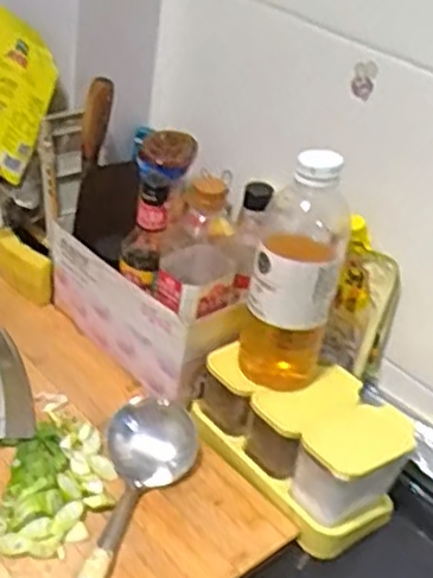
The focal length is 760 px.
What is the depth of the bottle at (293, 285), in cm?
73.8
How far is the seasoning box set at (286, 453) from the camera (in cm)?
78.6
